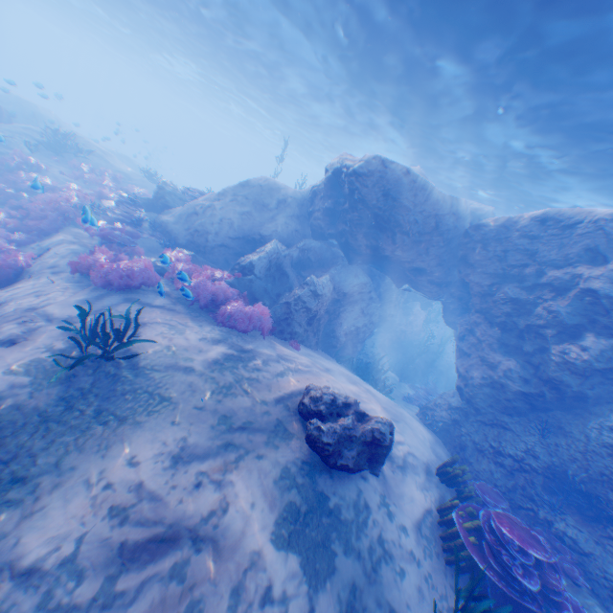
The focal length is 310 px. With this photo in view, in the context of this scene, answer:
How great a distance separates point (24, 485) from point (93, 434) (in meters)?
0.87

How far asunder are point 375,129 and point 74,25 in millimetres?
49726

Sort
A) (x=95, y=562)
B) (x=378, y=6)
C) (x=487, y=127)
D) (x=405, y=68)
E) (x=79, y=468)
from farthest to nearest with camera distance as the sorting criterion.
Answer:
(x=487, y=127)
(x=405, y=68)
(x=378, y=6)
(x=79, y=468)
(x=95, y=562)

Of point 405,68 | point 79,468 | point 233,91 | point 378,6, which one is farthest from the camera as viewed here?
point 233,91

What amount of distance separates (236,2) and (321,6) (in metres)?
5.78

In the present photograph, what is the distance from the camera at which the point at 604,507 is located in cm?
716

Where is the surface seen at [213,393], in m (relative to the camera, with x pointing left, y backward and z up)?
(1.78, -5.85, -1.65)

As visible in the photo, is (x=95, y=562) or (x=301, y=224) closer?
(x=95, y=562)

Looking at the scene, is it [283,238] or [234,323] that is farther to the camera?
[283,238]

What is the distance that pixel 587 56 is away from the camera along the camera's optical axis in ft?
26.7

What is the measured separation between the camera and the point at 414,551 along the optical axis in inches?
218

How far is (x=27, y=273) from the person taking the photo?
29.4 ft

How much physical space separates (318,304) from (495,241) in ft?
21.2

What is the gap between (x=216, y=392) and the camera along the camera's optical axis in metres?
5.90

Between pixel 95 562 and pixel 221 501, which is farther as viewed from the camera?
pixel 221 501

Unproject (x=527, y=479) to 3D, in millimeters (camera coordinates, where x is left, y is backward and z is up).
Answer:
(-5847, -8117, -4579)

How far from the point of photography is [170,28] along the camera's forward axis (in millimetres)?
22906

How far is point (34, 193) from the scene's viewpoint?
14266 mm

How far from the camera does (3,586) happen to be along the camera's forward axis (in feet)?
10.5

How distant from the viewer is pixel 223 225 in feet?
41.3

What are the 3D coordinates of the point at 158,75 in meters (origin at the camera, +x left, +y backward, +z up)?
(21.71, -44.97, 33.94)

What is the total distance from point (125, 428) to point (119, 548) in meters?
1.59

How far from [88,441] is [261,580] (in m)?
3.10
